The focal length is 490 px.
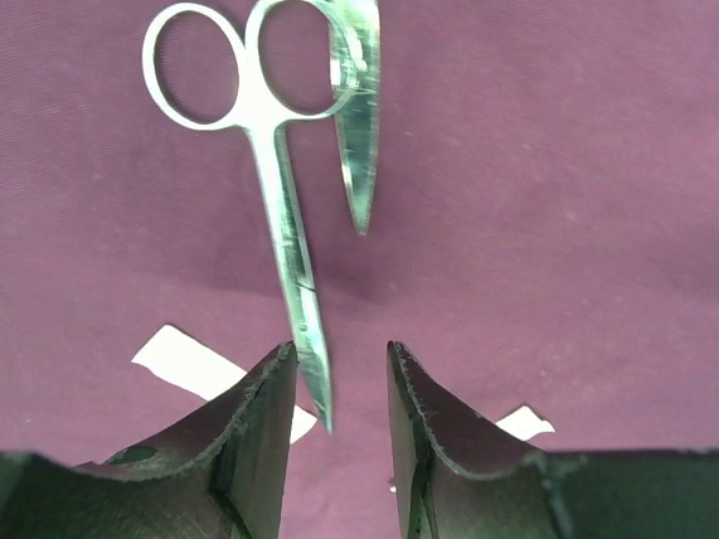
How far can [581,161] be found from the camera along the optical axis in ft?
0.464

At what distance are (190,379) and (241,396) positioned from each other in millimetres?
96

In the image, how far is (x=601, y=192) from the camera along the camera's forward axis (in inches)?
5.76

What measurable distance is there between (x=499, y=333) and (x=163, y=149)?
0.126 m

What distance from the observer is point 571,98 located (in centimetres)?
13.2

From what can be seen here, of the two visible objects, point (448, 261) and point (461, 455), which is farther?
point (448, 261)

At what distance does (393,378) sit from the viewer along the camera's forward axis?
120 mm

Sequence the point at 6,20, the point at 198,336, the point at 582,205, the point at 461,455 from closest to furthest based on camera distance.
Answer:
the point at 461,455 < the point at 6,20 < the point at 582,205 < the point at 198,336

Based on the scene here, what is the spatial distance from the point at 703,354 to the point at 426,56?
15.3cm

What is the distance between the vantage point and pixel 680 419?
201 millimetres

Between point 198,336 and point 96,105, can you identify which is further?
point 198,336

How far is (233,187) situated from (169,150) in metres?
0.020

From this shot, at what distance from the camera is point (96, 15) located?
0.400 ft

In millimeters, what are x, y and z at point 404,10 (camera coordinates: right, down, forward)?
(11, -64, 121)

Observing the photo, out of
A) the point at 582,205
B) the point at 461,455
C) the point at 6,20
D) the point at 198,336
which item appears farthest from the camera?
the point at 198,336

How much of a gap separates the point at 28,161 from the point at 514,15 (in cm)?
14.0

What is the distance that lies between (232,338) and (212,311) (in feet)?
0.042

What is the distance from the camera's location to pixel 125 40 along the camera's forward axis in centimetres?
12.5

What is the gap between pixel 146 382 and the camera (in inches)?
7.42

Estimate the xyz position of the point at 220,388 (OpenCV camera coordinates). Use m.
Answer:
(-0.053, 0.046, 0.190)

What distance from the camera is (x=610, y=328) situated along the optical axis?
6.87 inches

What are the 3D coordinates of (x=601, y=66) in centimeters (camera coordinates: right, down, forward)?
(6.4, -5.4, 12.7)
